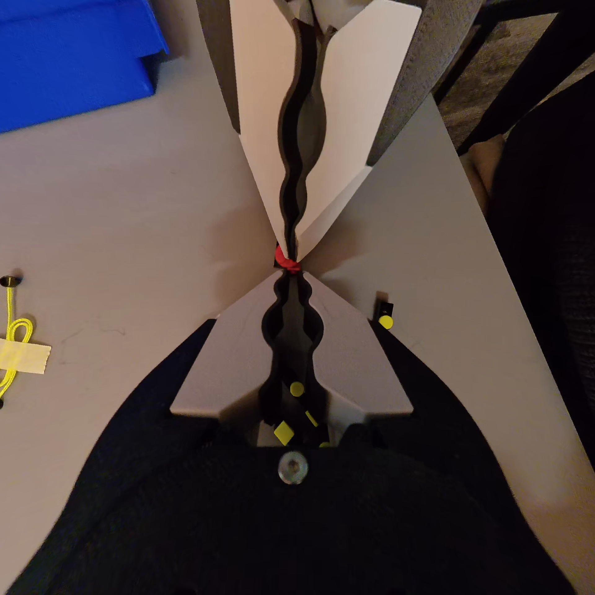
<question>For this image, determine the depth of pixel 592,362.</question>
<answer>13.5 cm.</answer>
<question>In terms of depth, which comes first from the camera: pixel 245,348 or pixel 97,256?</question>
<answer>Pixel 245,348.</answer>
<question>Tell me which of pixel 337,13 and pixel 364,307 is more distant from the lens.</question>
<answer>Pixel 364,307.</answer>
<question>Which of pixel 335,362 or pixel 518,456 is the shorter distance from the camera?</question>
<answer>Pixel 335,362.</answer>
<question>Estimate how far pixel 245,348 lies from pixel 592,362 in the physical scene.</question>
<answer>18.5 cm.</answer>
